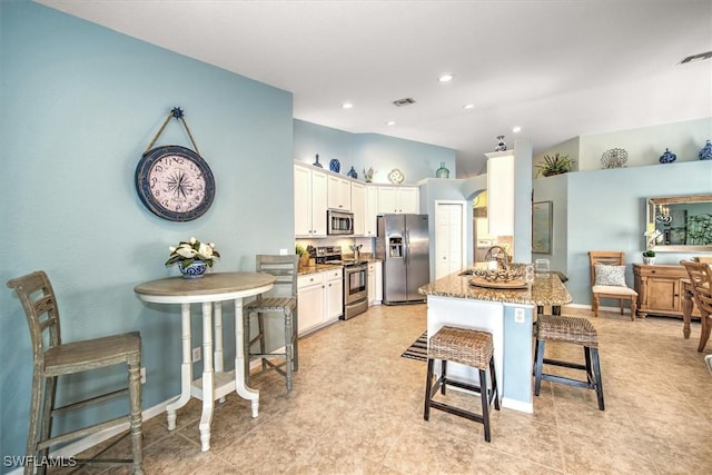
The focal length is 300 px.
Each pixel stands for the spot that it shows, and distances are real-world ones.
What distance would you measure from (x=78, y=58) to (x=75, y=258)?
139cm

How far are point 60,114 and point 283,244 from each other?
206 cm

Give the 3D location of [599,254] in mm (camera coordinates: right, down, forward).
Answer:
(4136, 284, 5129)

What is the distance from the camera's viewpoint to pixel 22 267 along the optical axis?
188 cm

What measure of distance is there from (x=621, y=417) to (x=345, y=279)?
3340 mm

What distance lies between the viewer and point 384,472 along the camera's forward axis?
1745 millimetres

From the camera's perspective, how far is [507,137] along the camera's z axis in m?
5.73

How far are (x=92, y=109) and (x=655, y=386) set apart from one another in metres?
5.07

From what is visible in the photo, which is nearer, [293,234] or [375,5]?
[375,5]

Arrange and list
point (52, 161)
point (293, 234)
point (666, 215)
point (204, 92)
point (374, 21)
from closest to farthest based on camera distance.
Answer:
point (52, 161) → point (374, 21) → point (204, 92) → point (293, 234) → point (666, 215)

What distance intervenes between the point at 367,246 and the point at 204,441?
4.29 m

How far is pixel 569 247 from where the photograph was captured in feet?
17.9

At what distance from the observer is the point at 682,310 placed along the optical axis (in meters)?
4.54

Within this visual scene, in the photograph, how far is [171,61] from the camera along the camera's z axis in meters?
2.57

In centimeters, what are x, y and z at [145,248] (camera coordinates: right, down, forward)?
(-167, 9, 239)

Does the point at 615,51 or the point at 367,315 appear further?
the point at 367,315

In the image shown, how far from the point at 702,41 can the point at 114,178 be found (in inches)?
204

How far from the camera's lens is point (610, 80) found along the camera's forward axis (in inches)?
136

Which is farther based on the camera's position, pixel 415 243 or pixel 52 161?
pixel 415 243

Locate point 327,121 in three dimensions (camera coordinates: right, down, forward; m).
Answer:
(-0.45, -1.84, 4.79)

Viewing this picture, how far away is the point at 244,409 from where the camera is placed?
7.91 ft

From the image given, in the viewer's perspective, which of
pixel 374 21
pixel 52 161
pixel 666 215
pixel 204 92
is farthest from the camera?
pixel 666 215

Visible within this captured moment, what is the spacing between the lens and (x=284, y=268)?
10.4 feet
